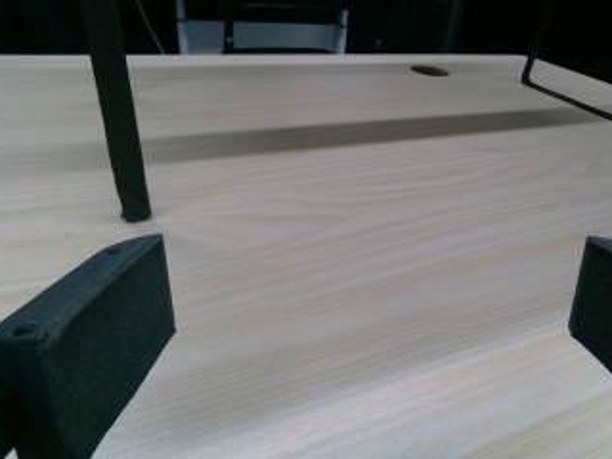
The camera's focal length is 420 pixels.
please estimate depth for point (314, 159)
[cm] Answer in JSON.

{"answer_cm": 27.5}

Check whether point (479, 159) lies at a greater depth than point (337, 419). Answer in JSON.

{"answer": true}

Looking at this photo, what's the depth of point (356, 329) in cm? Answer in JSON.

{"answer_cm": 15.5}

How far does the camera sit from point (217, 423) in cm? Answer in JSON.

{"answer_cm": 12.3}

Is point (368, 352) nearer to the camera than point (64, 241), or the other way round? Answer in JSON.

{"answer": "point (368, 352)"}

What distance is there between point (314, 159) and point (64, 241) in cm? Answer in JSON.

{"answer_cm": 15.1}

